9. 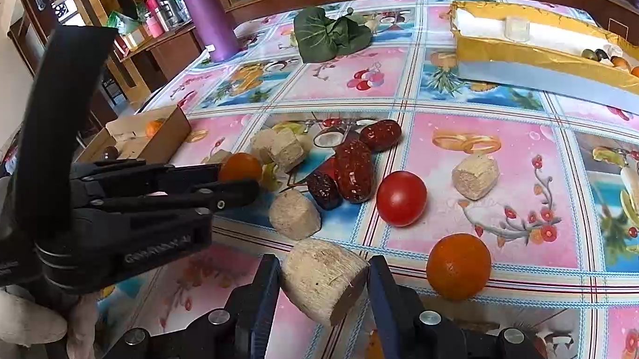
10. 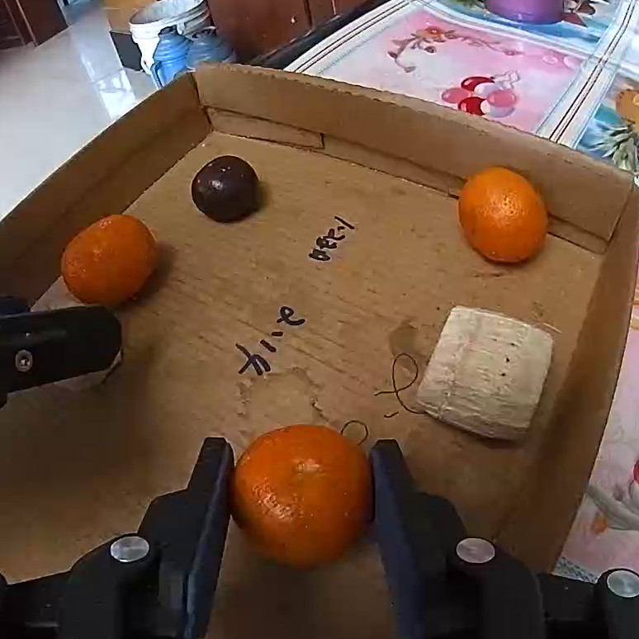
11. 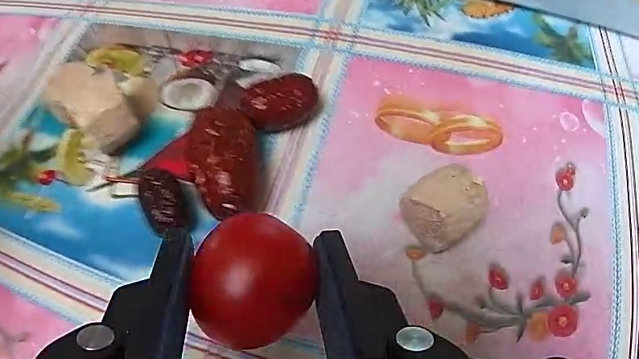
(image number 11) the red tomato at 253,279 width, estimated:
28 mm.
